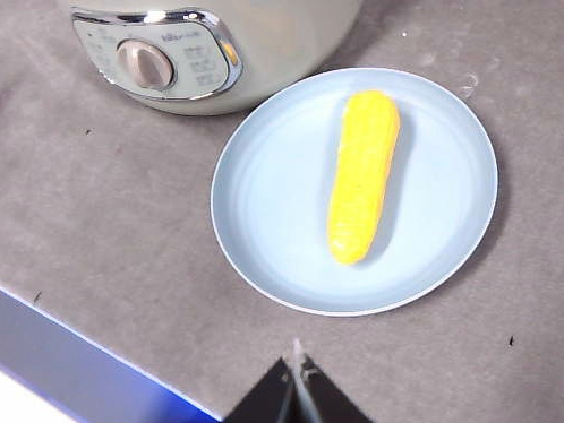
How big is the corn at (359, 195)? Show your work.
True span ≈ 12.6 cm
Opposite edges: (350, 263), (375, 90)
Span in the image = √((375 - 350)² + (263 - 90)²) = 175 px
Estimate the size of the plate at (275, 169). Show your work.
True span ≈ 20.0 cm
Opposite edges: (212, 191), (496, 191)
Span in the image = 496 - 212 = 284 px
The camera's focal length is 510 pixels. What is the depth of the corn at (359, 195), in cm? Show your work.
Distance = focal length × true span / span in the image = 510 × 12.6 / 175 = 36.7 cm
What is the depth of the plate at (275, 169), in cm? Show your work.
Distance = focal length × true span / span in the image = 510 × 20.0 / 284 = 35.9 cm
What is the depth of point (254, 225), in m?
0.382
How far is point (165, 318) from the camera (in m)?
0.374
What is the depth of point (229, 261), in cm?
38.2
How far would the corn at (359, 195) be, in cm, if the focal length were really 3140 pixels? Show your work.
Distance = focal length × true span / span in the image = 3140 × 12.6 / 175 = 226.1 cm
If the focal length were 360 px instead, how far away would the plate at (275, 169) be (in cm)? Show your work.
Distance = focal length × true span / span in the image = 360 × 20.0 / 284 = 25.4 cm
